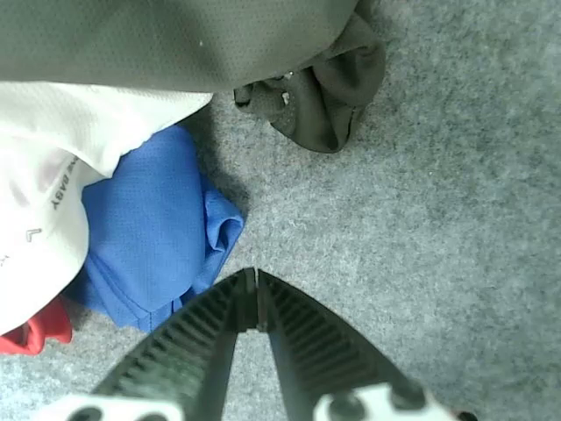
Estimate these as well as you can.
Given point (200, 26) and the blue shirt @ (159, 238), return the one farther from the camera.
1. point (200, 26)
2. the blue shirt @ (159, 238)
2
Has point (96, 167) got more than 30 cm of space between it and the camera?
1. Yes
2. No
2
Which has more distance from the camera: point (108, 54) or point (367, 397)?
1. point (108, 54)
2. point (367, 397)
1
Give the depth of point (500, 68) relative to the camera.
1. 10.2 cm
2. 17.0 cm
3. 3.7 cm
4. 6.1 cm
2
